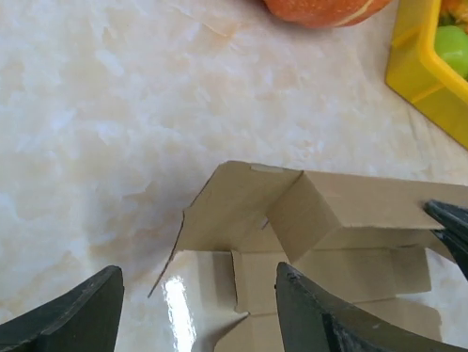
1. From the viewpoint of someone looking back toward the camera, is the orange pumpkin at (310, 13) on their right or left?
left
2. Would the part of the yellow fruit tray at (419, 75) survive a crop that discards the right half of the image?
no
